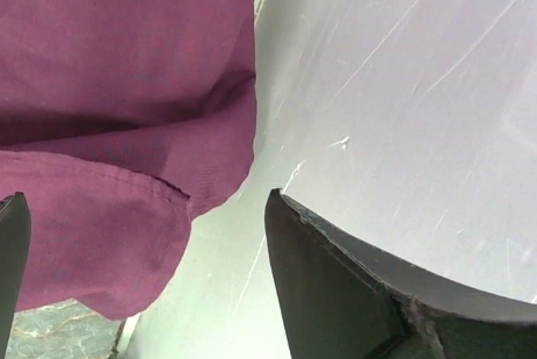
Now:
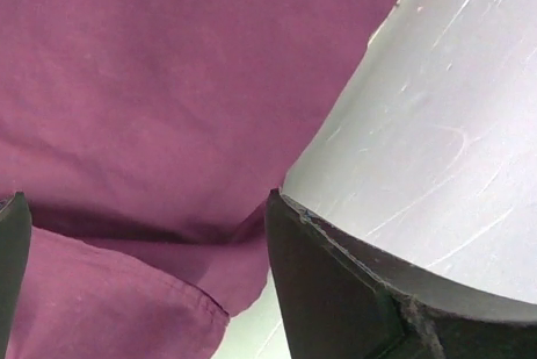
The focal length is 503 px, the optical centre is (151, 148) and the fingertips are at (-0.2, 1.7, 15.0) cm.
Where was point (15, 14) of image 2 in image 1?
out of view
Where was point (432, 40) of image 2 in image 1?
out of view
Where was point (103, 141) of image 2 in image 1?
out of view
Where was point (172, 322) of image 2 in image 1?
[128, 221]
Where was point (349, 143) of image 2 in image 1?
out of view
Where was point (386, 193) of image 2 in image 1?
[375, 10]
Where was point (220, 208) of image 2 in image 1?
[175, 80]
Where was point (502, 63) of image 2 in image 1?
out of view
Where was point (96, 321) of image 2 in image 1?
[40, 238]
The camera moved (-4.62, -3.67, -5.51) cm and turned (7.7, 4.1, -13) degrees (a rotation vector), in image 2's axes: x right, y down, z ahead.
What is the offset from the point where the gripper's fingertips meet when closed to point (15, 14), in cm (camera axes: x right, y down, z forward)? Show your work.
In image 1: out of view, so can't triangulate
Depth by eye ≈ 22.5 cm
Right of the camera = (x - centre x) × depth / focal length = (15 - 151) × 22.5 / 503 = -6.1 cm
Down from the camera = (y - centre y) × depth / focal length = (14 - 148) × 22.5 / 503 = -6.0 cm
From the fingertips = (right, down, depth) - fingertips = (-6.1, -6.0, 22.5) - (-0.2, 1.7, 15.0) = (-5.9, -7.7, 7.5) cm
Between the fingers? no
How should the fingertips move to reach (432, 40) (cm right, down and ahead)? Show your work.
In image 1: out of view, so can't triangulate
Depth by eye ≈ 31.5 cm
Right of the camera = (x - centre x) × depth / focal length = (432 - 151) × 31.5 / 503 = 17.6 cm
Down from the camera = (y - centre y) × depth / focal length = (40 - 148) × 31.5 / 503 = -6.8 cm
From the fingertips = (right, down, depth) - fingertips = (17.6, -6.8, 31.5) - (-0.2, 1.7, 15.0) = (17.8, -8.5, 16.5) cm
Between the fingers? no
